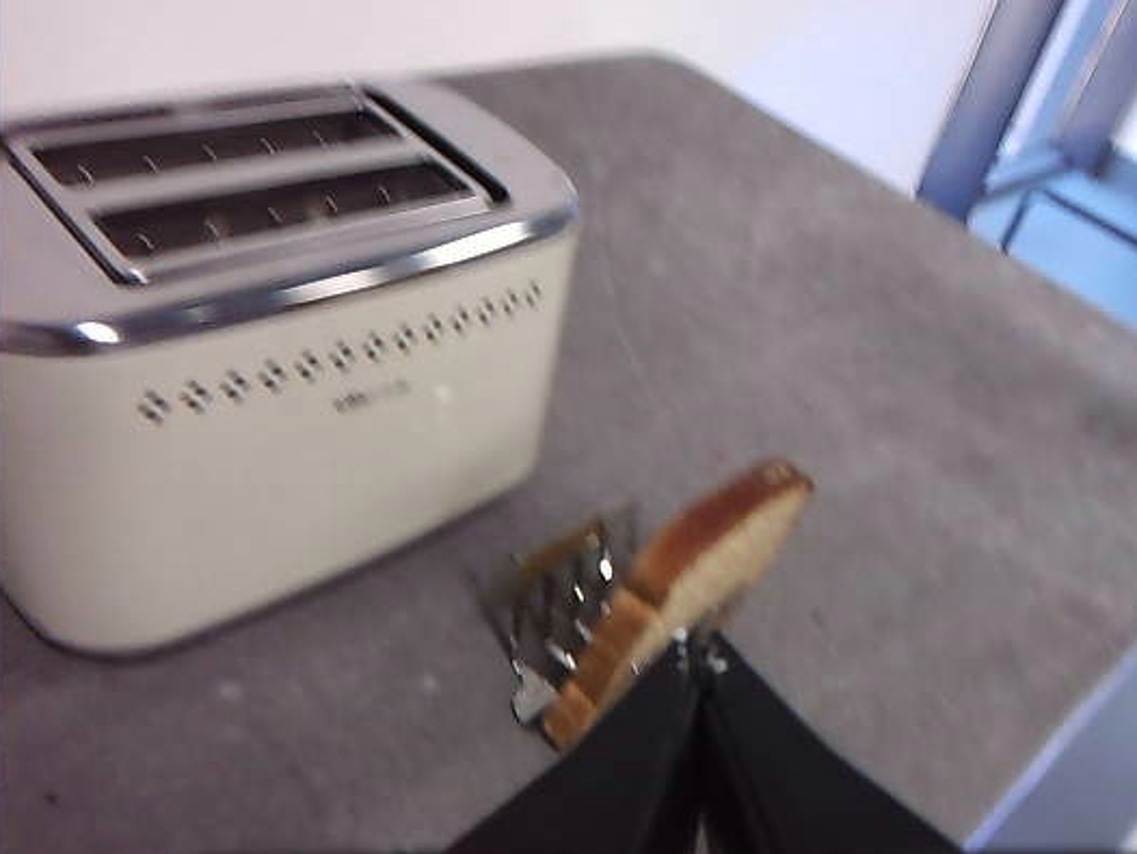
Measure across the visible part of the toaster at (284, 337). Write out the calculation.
Physical size ≈ 22.2 cm
Edge pixels: (281, 91), (288, 593)
Size in the image = √((288 - 281)² + (593 - 91)²) = 502 px
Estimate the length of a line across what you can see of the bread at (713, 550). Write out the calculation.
Physical size ≈ 13.9 cm
Edge pixels: (560, 693), (799, 471)
Size in the image = √((799 - 560)² + (693 - 471)²) = 326 px
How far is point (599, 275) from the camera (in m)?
0.730
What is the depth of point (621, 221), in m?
0.802
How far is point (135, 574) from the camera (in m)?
0.370
